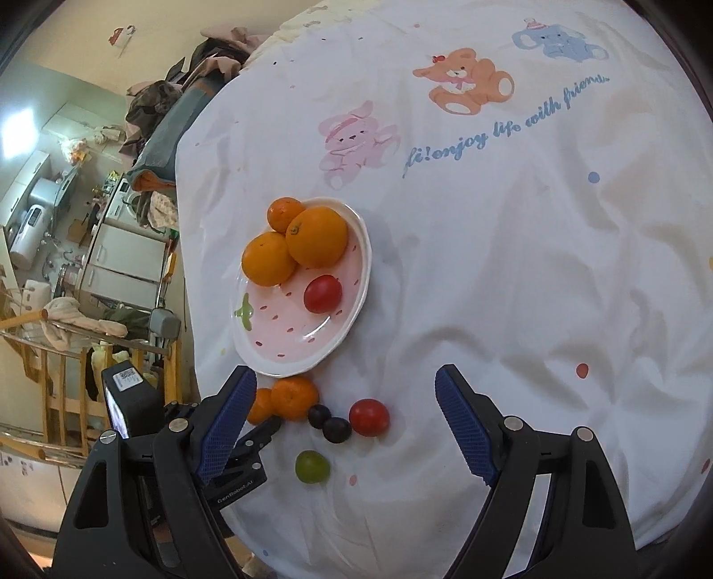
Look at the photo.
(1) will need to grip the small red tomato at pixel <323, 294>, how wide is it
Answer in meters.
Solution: 0.04m
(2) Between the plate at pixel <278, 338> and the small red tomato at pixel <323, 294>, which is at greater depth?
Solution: the plate
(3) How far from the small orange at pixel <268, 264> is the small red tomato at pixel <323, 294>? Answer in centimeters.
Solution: 8cm
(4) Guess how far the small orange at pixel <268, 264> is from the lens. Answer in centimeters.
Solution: 28cm
